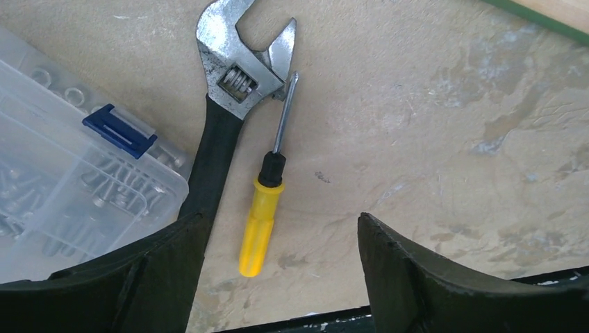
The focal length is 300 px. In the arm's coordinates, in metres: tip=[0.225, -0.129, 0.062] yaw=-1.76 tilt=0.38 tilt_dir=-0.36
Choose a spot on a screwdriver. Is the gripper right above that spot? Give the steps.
Screwdriver: pixel (269, 185)
Where the gripper would land: (281, 184)
Gap right in the picture ≈ -0.007 m
Gap up in the picture ≈ 0.001 m
Picture right, in the arm's axes = (cos(yaw), sin(yaw)) = (cos(-1.76), sin(-1.76)) = (-0.188, -0.982)
Picture up, in the arm's axes = (-sin(yaw), cos(yaw)) = (0.982, -0.188)
Move = gap right · picture right + gap up · picture up = -0.007 · (-0.188, -0.982) + 0.001 · (0.982, -0.188) = (0.002, 0.007) m
Goal = tip + move = (0.225, -0.129) + (0.002, 0.007) = (0.227, -0.122) m
Distance to move = √(0.002² + 0.007²) = 0.007 m
Lined up (within 0.02 m)? 0.007 < 0.02, so yes
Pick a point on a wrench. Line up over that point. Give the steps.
Wrench: pixel (246, 73)
Where the gripper would land: (281, 184)
Gap right in the picture ≈ -0.016 m
Gap up in the picture ≈ 0.064 m
Picture right, in the arm's axes = (cos(yaw), sin(yaw)) = (cos(-1.76), sin(-1.76)) = (-0.188, -0.982)
Picture up, in the arm's axes = (-sin(yaw), cos(yaw)) = (0.982, -0.188)
Move = gap right · picture right + gap up · picture up = -0.016 · (-0.188, -0.982) + 0.064 · (0.982, -0.188) = (0.066, 0.004) m
Goal = tip + move = (0.225, -0.129) + (0.066, 0.004) = (0.291, -0.125) m
Distance to move = √(0.066² + 0.004²) = 0.066 m
Lined up before the move (within 0.02 m)? 0.066 ≥ 0.02, so no
